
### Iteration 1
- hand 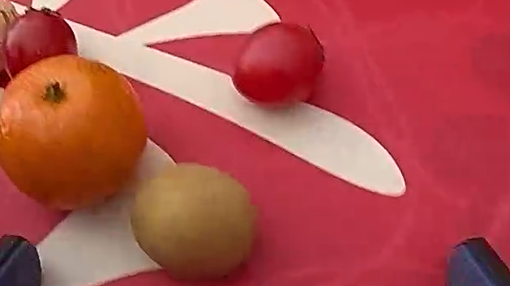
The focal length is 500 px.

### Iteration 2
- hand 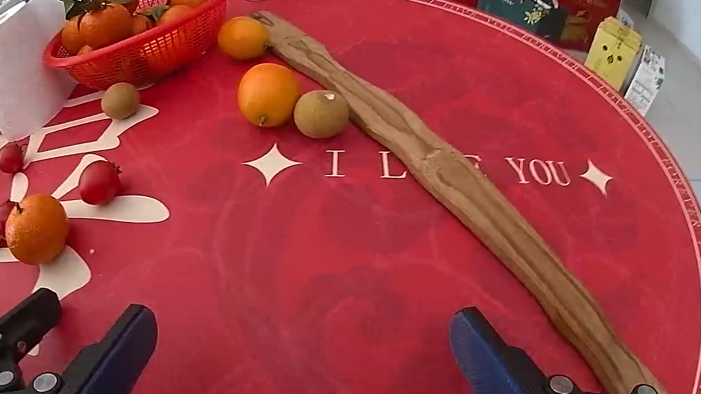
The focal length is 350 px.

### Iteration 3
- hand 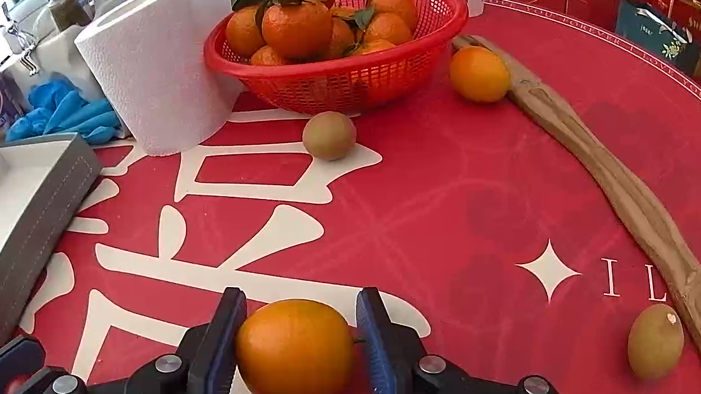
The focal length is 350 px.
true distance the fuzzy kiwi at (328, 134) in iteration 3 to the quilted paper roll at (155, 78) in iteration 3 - 106 mm
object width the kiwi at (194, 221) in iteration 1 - 27 mm
